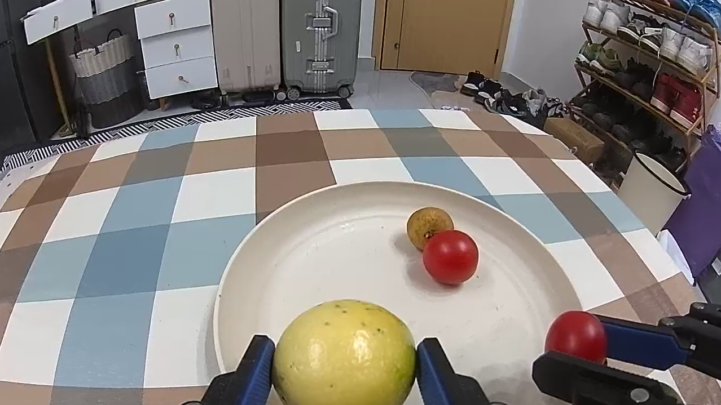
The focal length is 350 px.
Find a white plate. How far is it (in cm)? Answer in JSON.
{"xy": [299, 260], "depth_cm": 24.2}
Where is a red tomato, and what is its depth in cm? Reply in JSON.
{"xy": [574, 334], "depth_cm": 12.9}
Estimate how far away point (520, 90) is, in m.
2.10
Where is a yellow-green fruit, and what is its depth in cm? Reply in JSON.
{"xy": [344, 366], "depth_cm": 10.1}
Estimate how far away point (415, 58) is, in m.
2.14
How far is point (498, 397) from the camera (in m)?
0.17
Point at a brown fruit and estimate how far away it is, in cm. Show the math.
Position in the image: (429, 228)
Edges: (408, 238), (446, 211)
Span in pixels = sqrt((446 - 408)^2 + (238 - 211)^2) = 47 px
True span: about 3.3 cm
Depth = focal length * true span / span in pixels = 350 * 3.3 / 47 = 24.6 cm
